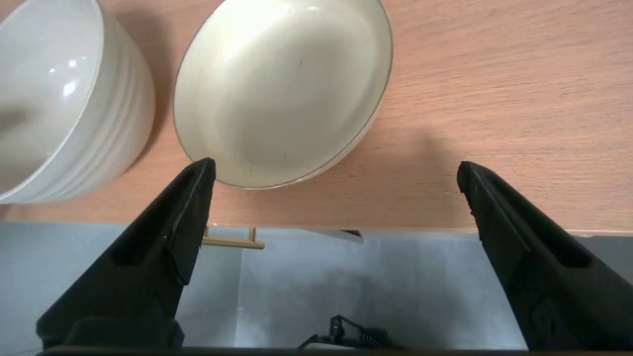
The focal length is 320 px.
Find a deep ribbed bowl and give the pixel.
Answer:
[59,99]

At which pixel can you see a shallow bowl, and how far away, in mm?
[282,89], 212 mm

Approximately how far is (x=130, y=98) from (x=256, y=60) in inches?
3.34

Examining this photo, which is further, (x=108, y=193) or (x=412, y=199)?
(x=108, y=193)

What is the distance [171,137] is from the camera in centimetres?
23.9

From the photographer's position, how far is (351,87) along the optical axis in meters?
0.193

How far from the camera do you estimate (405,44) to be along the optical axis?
19.4 centimetres

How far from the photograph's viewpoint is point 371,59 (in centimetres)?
18.8

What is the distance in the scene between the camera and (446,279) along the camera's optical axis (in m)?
0.835

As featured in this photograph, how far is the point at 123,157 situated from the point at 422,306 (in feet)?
2.727

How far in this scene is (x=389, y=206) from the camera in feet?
0.545

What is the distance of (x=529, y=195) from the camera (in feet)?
0.474

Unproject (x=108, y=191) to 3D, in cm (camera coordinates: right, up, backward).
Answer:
(-16.0, -1.0, -24.6)

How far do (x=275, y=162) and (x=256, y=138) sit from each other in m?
0.024

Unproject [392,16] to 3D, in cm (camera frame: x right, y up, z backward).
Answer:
(4.8, 10.3, -20.4)

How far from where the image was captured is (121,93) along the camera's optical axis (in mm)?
187

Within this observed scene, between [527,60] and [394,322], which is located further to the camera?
[394,322]

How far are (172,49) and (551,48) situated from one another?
0.892ft

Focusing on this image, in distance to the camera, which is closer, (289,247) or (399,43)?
(399,43)
